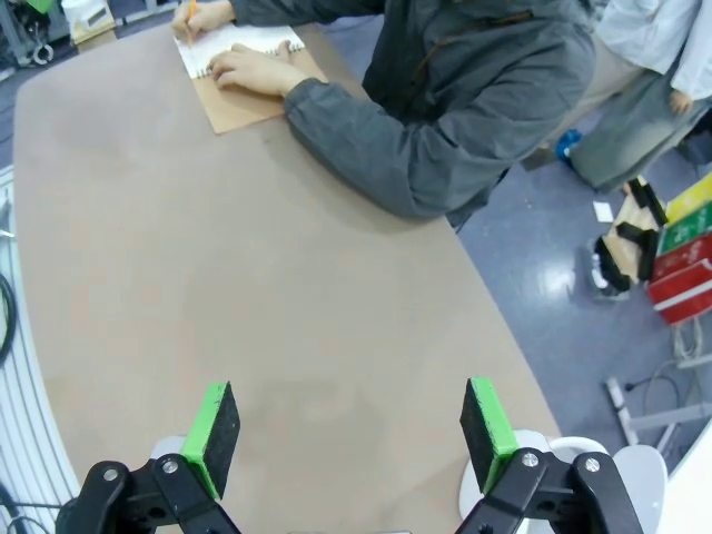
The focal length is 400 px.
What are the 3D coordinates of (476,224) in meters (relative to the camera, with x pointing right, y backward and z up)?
(0.513, -1.678, 0.224)

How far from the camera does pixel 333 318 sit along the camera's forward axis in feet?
1.603

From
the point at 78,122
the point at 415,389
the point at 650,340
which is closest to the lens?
the point at 415,389

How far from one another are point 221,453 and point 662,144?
2.041 metres

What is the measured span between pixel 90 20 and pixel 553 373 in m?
2.507

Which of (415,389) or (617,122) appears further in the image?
(617,122)

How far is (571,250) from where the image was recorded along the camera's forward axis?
174.6 centimetres

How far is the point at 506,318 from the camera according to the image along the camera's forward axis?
1.555 m

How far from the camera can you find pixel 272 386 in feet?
1.465

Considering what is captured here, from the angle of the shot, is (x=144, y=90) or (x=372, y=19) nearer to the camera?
(x=144, y=90)

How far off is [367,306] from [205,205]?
0.825 ft

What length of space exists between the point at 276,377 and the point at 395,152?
30.6 cm

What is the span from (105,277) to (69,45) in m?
2.168

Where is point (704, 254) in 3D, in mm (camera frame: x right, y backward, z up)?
(1680, -1429, 107)

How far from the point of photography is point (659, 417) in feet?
4.194

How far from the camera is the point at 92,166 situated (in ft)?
1.610

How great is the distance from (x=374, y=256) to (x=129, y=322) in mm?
323

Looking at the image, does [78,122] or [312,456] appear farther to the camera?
[78,122]

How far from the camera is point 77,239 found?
1.485 ft

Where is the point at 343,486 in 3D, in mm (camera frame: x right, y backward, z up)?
(-16, -422, -241)

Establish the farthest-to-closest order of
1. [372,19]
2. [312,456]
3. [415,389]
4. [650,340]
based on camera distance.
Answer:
[372,19]
[650,340]
[415,389]
[312,456]

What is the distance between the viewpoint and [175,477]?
84 millimetres

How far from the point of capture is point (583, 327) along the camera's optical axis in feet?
5.320
